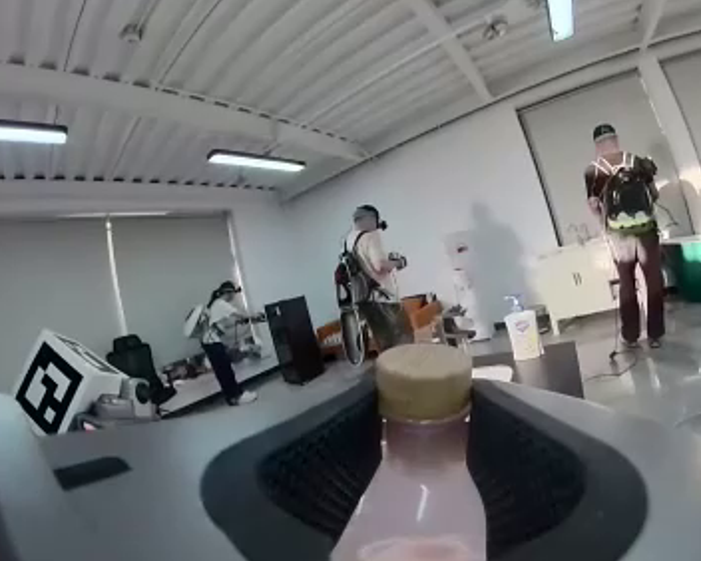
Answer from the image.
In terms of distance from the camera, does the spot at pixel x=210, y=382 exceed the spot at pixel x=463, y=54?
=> yep
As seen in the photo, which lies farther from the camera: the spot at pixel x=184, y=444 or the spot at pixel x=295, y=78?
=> spot at pixel x=184, y=444
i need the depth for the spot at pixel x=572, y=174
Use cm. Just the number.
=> 260
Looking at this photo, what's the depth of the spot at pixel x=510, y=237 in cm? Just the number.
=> 311
